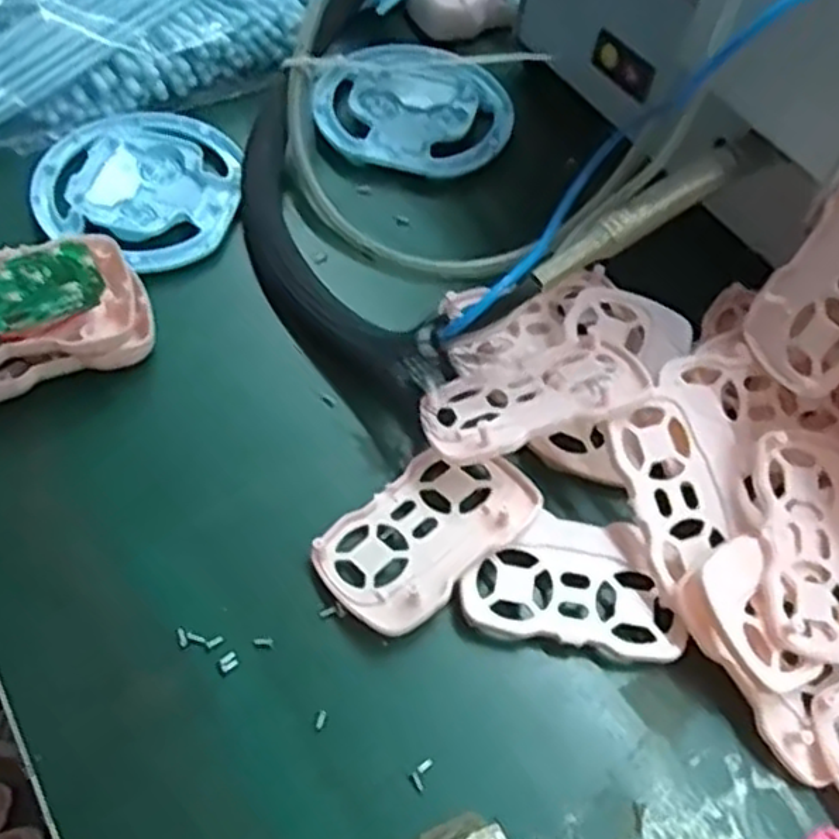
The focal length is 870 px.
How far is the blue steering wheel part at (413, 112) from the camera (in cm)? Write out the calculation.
Edges: (311, 88), (513, 128)
Physical span: about 11.1 cm
Span in pixels = sqrt((513 - 311)^2 + (128 - 88)^2) = 206 px
Depth = focal length * physical span / span in pixels = 870 * 11.1 / 206 = 46.9 cm
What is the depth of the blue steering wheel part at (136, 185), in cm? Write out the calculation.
Edges: (29, 194), (241, 194)
Physical span: about 10.7 cm
Span in pixels = 241 - 29 = 212 px
Depth = focal length * physical span / span in pixels = 870 * 10.7 / 212 = 43.9 cm
